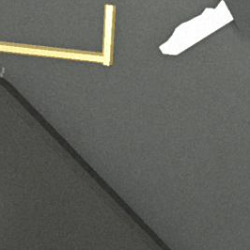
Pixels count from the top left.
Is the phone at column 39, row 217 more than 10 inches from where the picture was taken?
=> no
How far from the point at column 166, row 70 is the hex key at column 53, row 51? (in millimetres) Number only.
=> 35
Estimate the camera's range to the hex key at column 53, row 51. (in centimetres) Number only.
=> 12.6
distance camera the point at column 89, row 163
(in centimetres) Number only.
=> 14.2
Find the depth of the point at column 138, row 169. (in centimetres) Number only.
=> 14.1
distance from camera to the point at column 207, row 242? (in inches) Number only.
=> 5.9
